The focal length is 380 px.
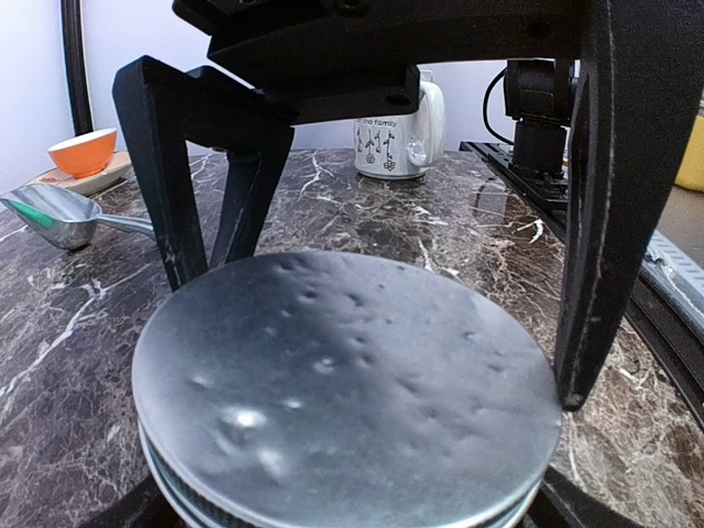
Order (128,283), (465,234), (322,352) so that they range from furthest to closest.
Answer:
(465,234)
(128,283)
(322,352)

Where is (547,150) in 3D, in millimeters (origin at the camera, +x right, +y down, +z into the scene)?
(226, -128, 366)

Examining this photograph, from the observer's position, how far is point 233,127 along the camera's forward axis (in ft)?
0.358

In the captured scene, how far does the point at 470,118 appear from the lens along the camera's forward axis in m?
0.586

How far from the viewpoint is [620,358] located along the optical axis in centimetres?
15.2

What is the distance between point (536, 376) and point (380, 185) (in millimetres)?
338

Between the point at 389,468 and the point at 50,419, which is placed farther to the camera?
the point at 50,419

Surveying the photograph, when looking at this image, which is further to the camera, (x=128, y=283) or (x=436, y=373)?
(x=128, y=283)

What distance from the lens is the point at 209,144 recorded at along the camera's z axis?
11.1cm

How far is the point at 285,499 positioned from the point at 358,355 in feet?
0.105

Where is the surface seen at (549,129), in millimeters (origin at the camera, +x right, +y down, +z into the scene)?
(226, -149, 355)

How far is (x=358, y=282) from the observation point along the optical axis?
0.305ft

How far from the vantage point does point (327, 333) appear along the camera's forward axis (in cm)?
7.3

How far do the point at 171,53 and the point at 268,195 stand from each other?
2.074ft

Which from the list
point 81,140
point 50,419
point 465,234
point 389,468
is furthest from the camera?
point 81,140

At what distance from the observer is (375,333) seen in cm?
7.5

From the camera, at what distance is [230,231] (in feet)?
0.382

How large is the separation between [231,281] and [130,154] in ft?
0.156

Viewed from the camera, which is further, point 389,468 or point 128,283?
point 128,283

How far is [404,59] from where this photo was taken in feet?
0.311

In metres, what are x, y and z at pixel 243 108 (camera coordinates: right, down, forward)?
(-0.032, -0.051, 0.112)

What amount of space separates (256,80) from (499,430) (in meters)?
0.117

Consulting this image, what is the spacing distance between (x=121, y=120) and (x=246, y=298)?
6.3 centimetres
